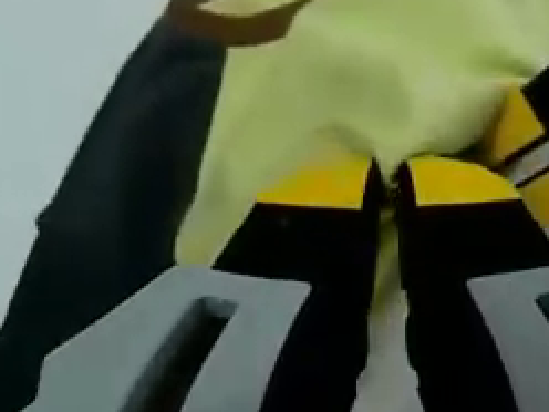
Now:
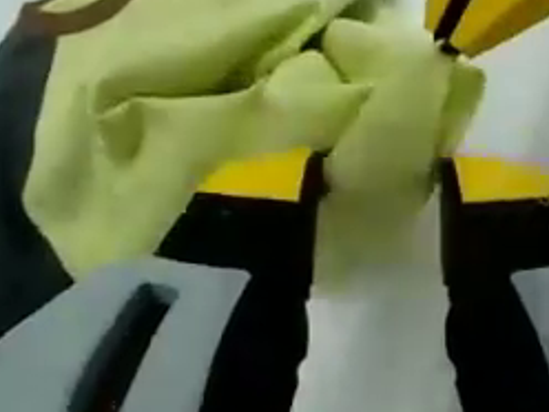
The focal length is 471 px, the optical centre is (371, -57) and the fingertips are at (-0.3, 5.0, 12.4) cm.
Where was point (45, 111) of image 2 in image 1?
[212, 143]
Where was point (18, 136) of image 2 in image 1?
[177, 170]
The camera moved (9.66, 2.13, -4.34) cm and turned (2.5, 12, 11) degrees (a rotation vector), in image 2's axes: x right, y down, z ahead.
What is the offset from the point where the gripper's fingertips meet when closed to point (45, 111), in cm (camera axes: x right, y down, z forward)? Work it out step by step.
In image 1: (212, 143)
Lens distortion: too large to triangulate
Estimated depth ≈ 19.9 cm
Right of the camera ≈ -17.8 cm
Down from the camera ≈ 9.1 cm
Offset = (right, down, depth) − fingertips = (-17.8, 9.1, 19.9) − (-0.3, 5.0, 12.4) = (-17.5, 4.1, 7.5) cm
Is that point where the fingertips would close? no
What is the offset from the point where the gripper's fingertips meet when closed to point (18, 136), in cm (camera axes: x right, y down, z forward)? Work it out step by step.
In image 1: (177, 170)
Lens distortion: too large to triangulate
Estimated depth ≈ 18.6 cm
Right of the camera ≈ -19.2 cm
Down from the camera ≈ 10.4 cm
Offset = (right, down, depth) − fingertips = (-19.2, 10.4, 18.6) − (-0.3, 5.0, 12.4) = (-18.9, 5.4, 6.2) cm
Is that point where the fingertips would close? no
